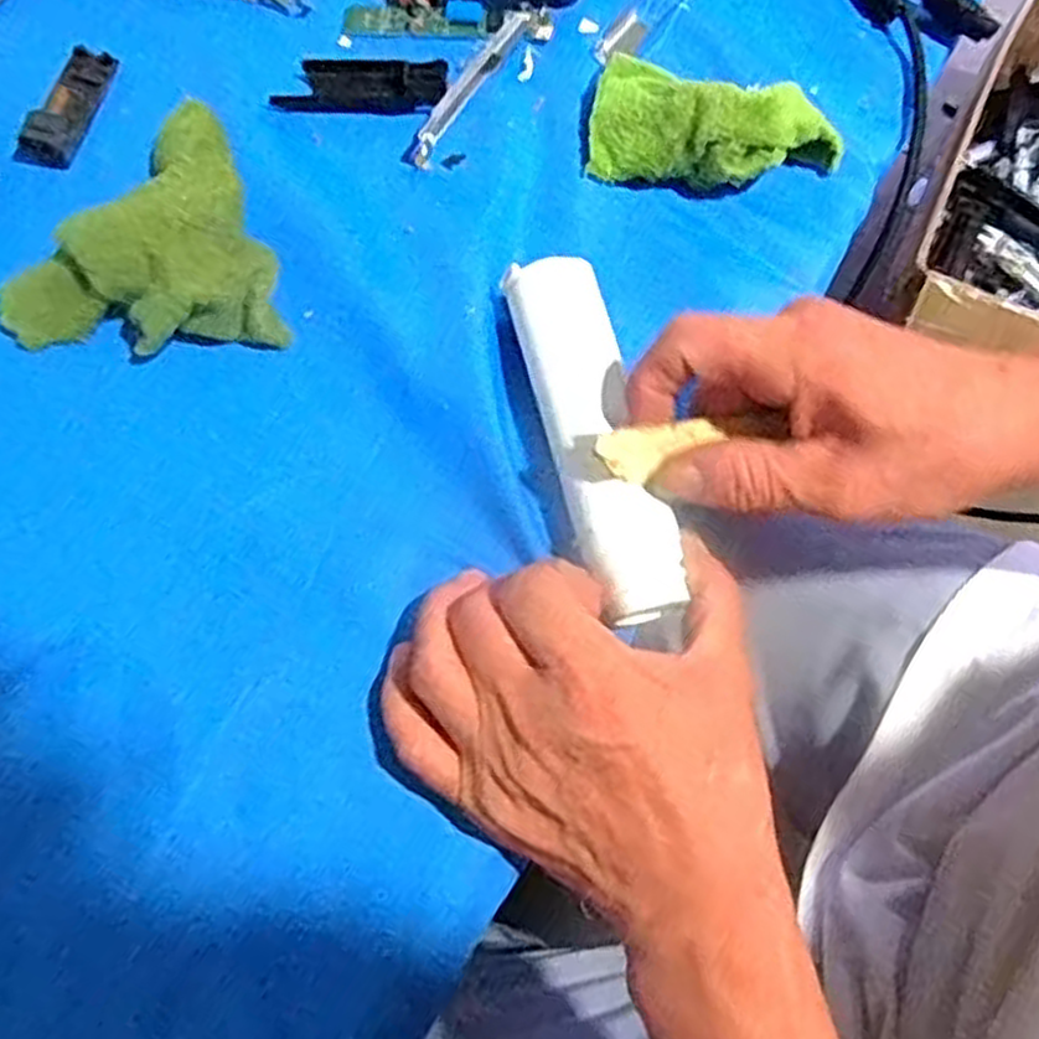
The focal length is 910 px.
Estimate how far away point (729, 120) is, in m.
0.36
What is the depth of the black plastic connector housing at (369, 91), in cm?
40.1
